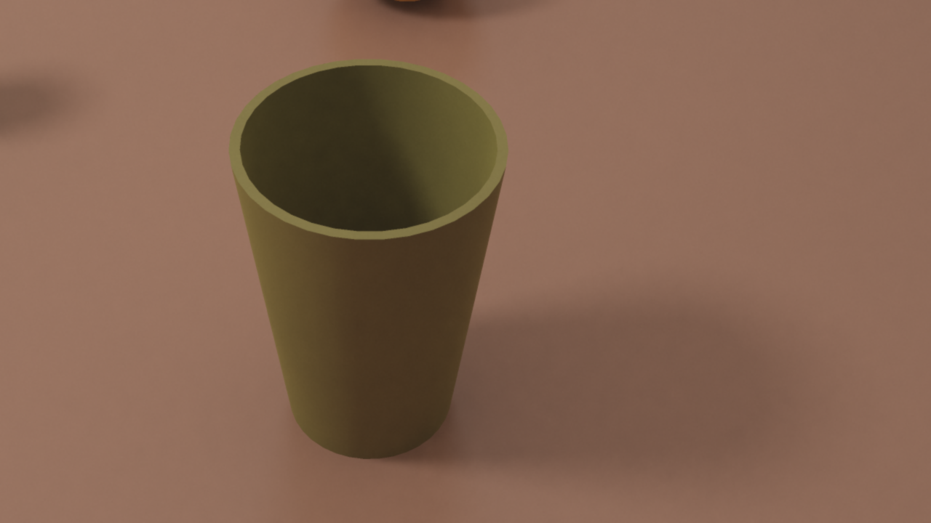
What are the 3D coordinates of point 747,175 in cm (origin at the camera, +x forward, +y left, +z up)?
(53.1, -11.2, 3.4)

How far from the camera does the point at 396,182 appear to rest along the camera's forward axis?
1.368ft

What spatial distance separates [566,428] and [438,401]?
0.048m

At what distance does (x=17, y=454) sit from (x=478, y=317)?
0.160m

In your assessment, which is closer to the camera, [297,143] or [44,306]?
[297,143]

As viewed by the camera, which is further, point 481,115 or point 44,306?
point 44,306

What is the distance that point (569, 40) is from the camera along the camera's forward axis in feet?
1.936

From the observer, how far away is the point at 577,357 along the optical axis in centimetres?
46.0

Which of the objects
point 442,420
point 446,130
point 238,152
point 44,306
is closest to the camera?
point 238,152

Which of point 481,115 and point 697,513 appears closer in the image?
point 481,115

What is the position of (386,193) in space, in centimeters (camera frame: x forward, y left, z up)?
(42.0, 2.5, 2.1)

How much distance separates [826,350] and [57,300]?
27.0 cm

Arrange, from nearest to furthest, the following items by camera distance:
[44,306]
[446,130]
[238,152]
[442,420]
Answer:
1. [238,152]
2. [446,130]
3. [442,420]
4. [44,306]

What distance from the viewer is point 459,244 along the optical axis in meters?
0.357

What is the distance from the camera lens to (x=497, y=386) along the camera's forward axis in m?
0.448

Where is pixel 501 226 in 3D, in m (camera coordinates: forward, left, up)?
(0.504, -0.014, 0.013)

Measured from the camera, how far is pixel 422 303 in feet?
1.204

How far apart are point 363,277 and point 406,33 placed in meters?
0.259

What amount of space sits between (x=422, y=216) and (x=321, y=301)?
6.8 cm

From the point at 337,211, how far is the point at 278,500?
0.092 metres

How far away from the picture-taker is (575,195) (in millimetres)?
518

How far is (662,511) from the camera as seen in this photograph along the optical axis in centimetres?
41.6

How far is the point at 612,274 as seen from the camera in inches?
19.23
